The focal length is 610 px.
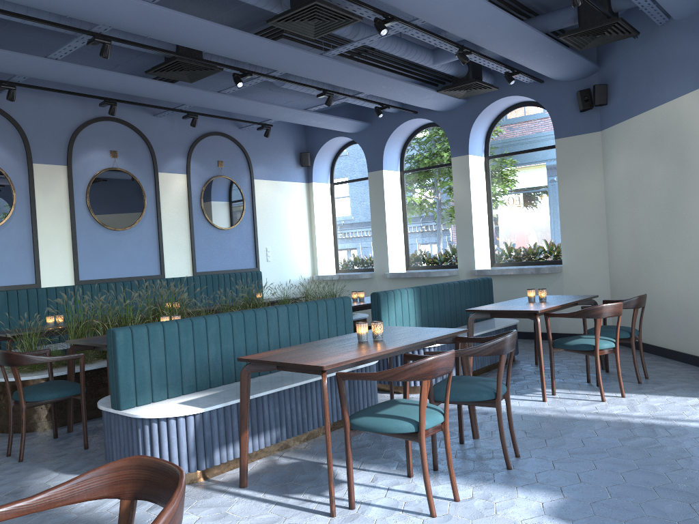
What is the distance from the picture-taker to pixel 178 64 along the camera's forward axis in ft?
21.1

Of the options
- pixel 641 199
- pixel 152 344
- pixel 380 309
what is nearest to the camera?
pixel 152 344

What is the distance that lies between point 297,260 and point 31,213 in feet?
14.9

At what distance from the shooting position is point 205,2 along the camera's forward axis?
5.99 meters

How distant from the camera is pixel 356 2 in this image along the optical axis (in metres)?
5.15

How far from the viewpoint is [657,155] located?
6.47 metres

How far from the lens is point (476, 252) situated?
894 centimetres

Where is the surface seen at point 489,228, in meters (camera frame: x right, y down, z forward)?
(2.14, -0.52, 9.23)

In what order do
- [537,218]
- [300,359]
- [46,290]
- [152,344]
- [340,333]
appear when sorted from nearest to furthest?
[300,359]
[152,344]
[340,333]
[46,290]
[537,218]

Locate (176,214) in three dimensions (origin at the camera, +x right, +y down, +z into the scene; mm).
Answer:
(-2550, -699, 8921)

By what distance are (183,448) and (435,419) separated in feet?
4.99

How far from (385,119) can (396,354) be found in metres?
6.72

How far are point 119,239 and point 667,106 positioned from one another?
684cm

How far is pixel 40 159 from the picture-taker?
749cm

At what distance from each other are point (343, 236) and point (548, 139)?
13.6 feet

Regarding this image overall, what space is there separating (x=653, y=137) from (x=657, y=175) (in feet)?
1.34

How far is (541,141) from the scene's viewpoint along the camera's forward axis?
865cm

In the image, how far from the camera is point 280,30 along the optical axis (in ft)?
21.7

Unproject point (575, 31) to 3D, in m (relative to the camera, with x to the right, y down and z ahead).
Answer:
(2.25, -2.29, 6.02)

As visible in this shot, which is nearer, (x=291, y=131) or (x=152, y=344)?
(x=152, y=344)

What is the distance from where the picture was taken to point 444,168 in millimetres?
9730

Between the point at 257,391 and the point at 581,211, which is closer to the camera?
the point at 257,391
